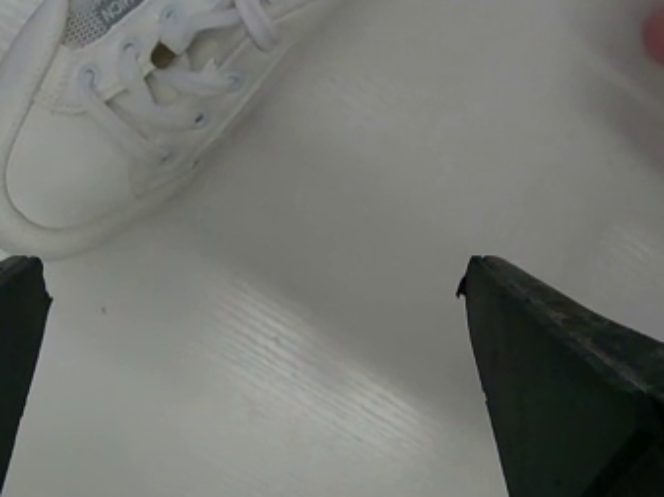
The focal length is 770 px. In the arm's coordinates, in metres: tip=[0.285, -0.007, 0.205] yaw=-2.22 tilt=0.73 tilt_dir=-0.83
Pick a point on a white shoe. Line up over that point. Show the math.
White shoe: at (128, 77)
Going straight down, the gripper lands at: (210, 165)
Gap right in the image ≈ -0.028 m
Gap up in the image ≈ 0.034 m
Image right, in the arm's axes = (cos(yaw), sin(yaw)) = (cos(-2.22), sin(-2.22)) = (-0.605, -0.797)
Image up, in the arm's axes = (-sin(yaw), cos(yaw)) = (0.797, -0.605)
Move = gap right × image right + gap up × image up = -0.028 × (-0.605, -0.797) + 0.034 × (0.797, -0.605) = (0.044, 0.002) m
New position = tip + move = (0.285, -0.007) + (0.044, 0.002) = (0.329, -0.005) m
Distance to move = √(0.044² + 0.002²) = 0.044 m
Lined up already (within 0.02 m)? 0.044 ≥ 0.02, so no
